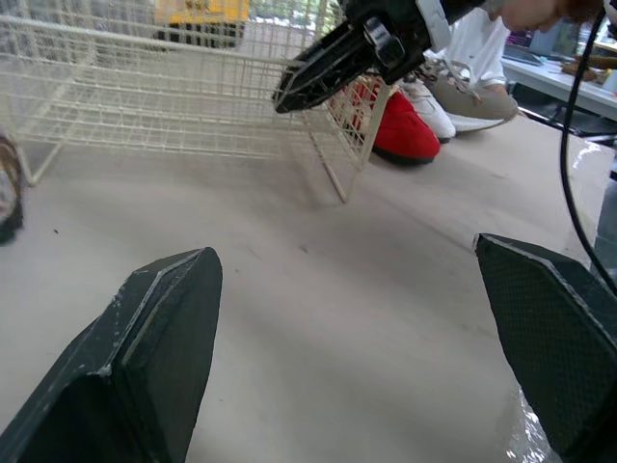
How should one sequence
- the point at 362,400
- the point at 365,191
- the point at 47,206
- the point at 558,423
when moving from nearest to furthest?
the point at 558,423 → the point at 362,400 → the point at 47,206 → the point at 365,191

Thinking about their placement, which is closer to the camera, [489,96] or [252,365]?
[252,365]

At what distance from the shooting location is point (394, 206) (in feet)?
1.032

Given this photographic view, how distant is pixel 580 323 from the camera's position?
6.3cm

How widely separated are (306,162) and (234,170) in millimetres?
69

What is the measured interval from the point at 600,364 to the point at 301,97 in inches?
9.62

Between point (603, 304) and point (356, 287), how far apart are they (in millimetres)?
166

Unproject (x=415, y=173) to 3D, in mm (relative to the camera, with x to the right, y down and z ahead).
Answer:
(103, -57, 377)

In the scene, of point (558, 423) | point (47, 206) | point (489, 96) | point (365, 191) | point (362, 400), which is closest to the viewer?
point (558, 423)

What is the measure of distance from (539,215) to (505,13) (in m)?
0.186

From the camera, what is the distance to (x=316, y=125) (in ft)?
1.316

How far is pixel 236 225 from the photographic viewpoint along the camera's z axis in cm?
25.4

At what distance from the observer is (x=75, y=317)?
17.3 centimetres

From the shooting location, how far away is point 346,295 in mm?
220

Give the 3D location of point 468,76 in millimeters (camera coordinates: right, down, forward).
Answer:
(204, -200, 491)

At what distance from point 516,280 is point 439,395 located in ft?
0.388

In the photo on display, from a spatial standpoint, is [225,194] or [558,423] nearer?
[558,423]

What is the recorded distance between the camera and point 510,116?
1.613 ft

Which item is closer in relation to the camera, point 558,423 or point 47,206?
point 558,423

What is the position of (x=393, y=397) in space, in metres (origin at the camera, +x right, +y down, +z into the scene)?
(0.037, 0.076, 0.171)

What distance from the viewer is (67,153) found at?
0.906 feet

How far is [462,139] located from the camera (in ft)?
1.609

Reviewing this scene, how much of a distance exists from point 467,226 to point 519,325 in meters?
0.247
